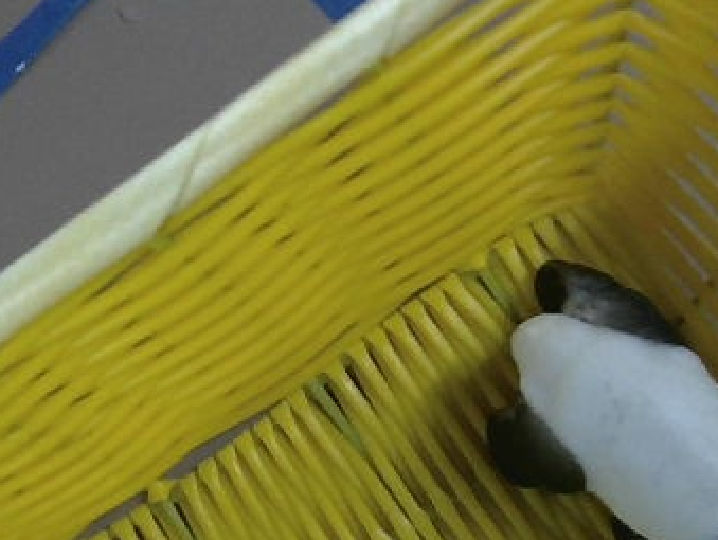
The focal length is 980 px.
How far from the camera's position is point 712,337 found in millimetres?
206

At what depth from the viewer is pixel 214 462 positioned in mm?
210

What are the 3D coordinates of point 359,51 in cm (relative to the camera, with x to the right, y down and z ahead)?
(0.0, -3.4, 15.9)

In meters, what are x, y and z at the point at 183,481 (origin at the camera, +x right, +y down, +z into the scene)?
(-0.038, 0.046, 0.209)

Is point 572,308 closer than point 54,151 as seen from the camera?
Yes

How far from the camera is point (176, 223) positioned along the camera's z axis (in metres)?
0.162

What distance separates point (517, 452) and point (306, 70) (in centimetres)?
8.3

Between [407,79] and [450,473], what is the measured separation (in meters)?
0.085

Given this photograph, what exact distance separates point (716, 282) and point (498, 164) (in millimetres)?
49

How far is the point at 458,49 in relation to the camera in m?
0.167

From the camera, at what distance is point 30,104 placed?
22.5cm

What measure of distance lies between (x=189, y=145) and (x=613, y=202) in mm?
94

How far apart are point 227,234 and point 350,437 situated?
63mm

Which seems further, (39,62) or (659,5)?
(39,62)

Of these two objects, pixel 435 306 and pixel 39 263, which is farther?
pixel 435 306

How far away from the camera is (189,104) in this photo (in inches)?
8.82

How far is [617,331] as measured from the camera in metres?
0.176

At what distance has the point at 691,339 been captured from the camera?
0.685ft

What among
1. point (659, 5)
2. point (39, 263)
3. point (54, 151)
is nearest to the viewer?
point (39, 263)

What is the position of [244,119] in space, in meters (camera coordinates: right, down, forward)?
(-0.018, -0.024, 0.157)

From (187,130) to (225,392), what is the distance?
0.063m

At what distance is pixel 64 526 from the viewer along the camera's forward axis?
0.201 metres

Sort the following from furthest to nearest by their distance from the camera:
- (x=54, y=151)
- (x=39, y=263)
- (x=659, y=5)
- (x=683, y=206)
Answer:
(x=54, y=151) > (x=683, y=206) > (x=659, y=5) > (x=39, y=263)
